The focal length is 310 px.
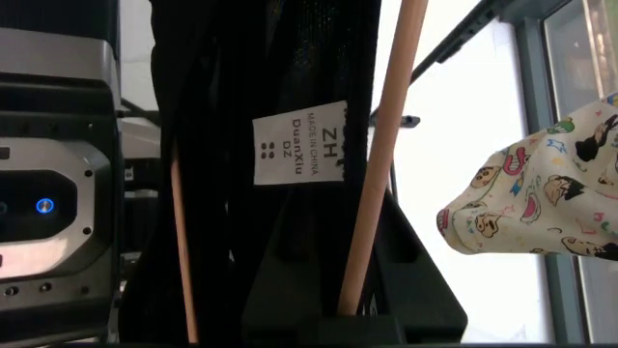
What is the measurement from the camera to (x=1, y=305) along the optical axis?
299 mm

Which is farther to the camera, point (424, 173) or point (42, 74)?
point (424, 173)

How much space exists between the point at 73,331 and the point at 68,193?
142mm

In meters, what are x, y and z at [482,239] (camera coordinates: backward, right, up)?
(-0.430, 0.242, -0.092)

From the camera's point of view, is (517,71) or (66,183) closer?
(66,183)

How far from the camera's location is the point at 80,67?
35.6cm

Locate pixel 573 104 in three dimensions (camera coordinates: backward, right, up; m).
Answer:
(-1.241, 1.070, 0.275)

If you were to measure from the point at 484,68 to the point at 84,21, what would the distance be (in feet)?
4.701

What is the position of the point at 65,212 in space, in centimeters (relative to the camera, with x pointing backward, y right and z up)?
(-33.3, -26.5, -4.2)

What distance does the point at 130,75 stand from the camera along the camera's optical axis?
1003 millimetres

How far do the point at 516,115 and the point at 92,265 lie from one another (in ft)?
5.119

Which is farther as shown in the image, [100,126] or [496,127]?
[496,127]

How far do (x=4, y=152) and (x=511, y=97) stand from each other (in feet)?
5.292

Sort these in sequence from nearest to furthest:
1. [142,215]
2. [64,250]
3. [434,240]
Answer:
[64,250], [142,215], [434,240]

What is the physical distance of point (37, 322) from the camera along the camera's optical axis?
30.7cm

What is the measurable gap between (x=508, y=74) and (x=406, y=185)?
737 millimetres

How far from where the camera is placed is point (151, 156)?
825 mm

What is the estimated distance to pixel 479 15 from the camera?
594 mm

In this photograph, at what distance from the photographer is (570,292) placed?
1192 mm

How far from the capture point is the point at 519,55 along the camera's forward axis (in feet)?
4.463

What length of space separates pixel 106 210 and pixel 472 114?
132.5cm

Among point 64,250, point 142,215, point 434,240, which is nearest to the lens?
point 64,250

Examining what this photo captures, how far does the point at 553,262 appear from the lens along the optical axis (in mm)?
1220
